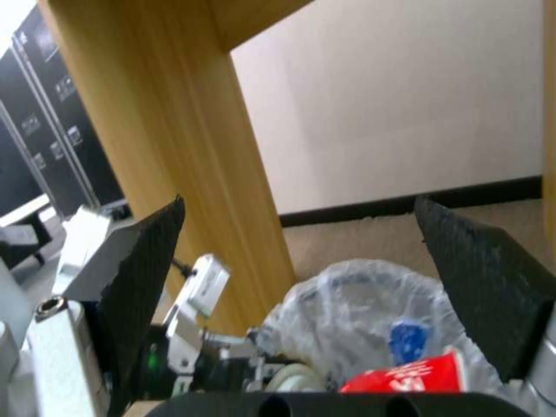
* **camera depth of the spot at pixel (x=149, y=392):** 20.6 centimeters
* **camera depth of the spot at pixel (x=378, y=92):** 81.3 centimeters
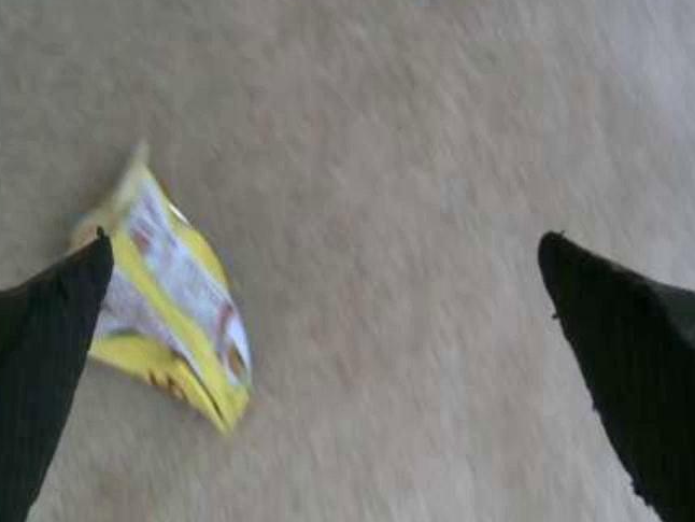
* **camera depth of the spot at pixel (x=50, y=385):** 8.6 centimeters
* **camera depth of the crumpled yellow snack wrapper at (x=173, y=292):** 21.8 centimeters
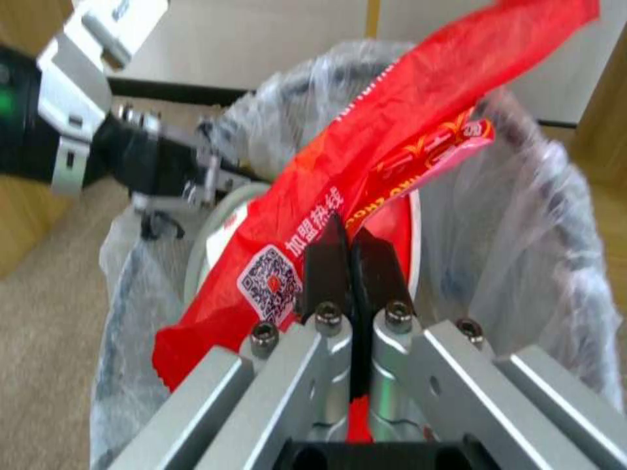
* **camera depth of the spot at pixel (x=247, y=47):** 89.1 centimeters
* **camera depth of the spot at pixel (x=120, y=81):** 96.3 centimeters
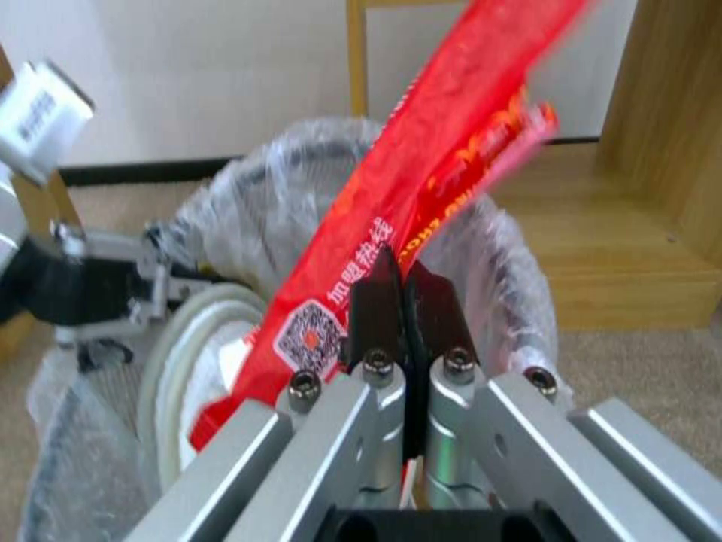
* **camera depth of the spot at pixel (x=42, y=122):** 16.0 centimeters
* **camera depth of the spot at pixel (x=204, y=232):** 20.4 centimeters
